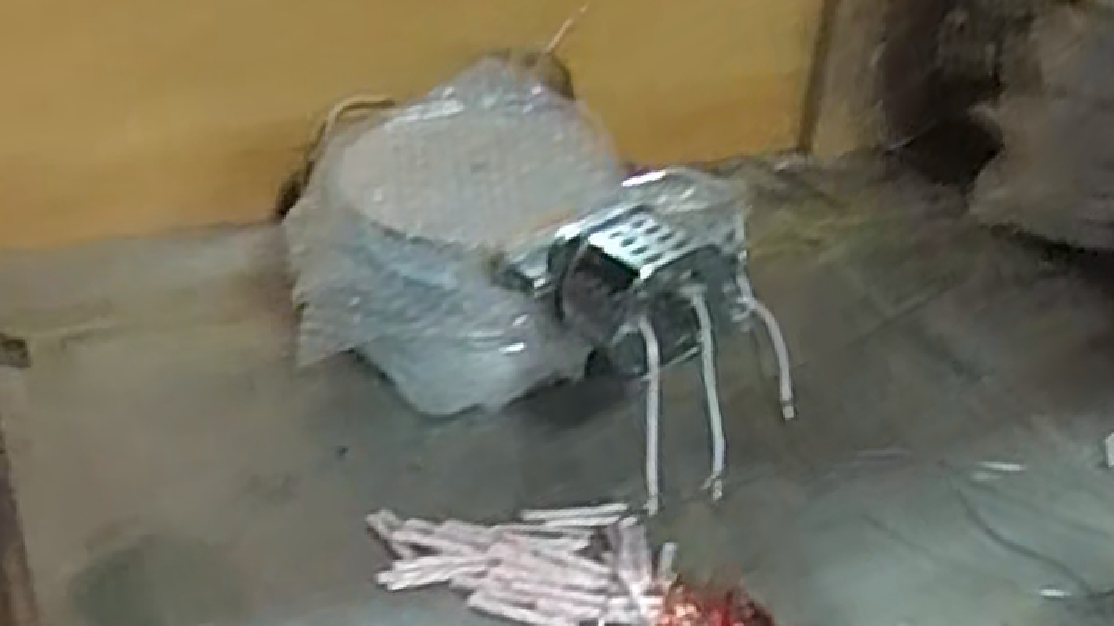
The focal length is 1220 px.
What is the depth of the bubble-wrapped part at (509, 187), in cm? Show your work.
Endpoints: (282, 235), (743, 235)
Real size ~ 19.9 cm
Size in the image = 743 - 282 = 461 px
Depth = focal length * real size / size in the image = 1220 * 19.9 / 461 = 52.7 cm
